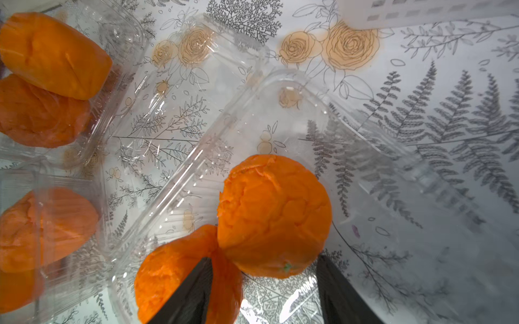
> How much space is there between your fingertips and the open container located at (281, 92)?
~12.3 centimeters
